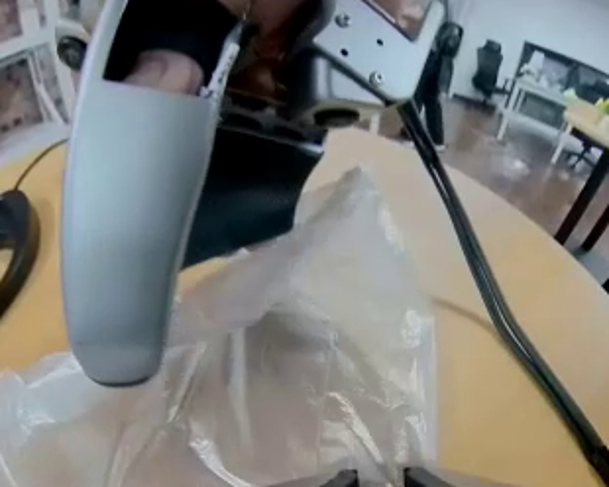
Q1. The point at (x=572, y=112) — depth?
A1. 105.5 cm

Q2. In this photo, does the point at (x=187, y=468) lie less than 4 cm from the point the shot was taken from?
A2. no

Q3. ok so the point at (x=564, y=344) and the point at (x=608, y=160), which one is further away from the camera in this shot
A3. the point at (x=608, y=160)

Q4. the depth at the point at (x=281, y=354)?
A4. 13.3 cm

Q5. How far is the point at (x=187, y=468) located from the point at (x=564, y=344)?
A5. 20.2 cm

